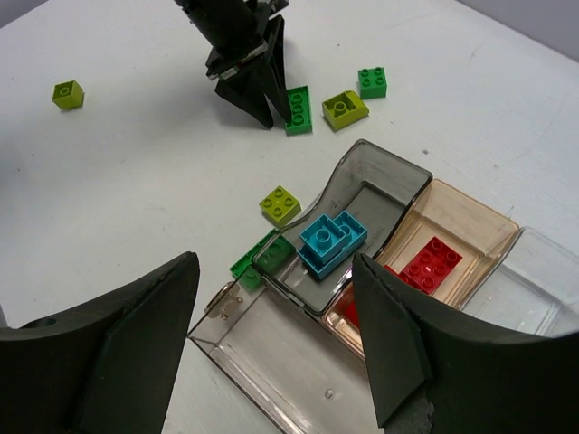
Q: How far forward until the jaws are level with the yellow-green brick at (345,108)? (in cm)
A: Looks like 28.6 centimetres.
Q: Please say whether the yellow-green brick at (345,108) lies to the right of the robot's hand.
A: Yes.
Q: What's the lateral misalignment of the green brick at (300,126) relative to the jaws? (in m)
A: About 0.018 metres right, I think.
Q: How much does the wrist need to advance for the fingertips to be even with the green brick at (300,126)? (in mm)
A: Something like 277 millimetres.
